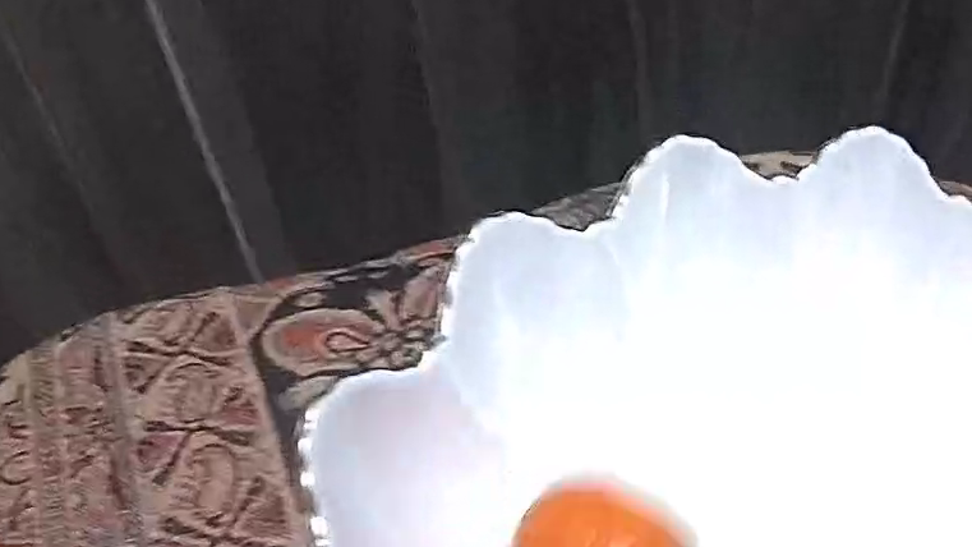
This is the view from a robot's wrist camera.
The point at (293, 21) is 5.4 centimetres above the work surface.
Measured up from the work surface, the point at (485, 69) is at 0.0 centimetres.
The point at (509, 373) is 4.5 centimetres above the work surface.
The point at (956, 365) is 2.6 centimetres above the work surface.
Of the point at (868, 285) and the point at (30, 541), the point at (30, 541) is lower.
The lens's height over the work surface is 20.5 centimetres.
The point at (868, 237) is 4.9 centimetres above the work surface.
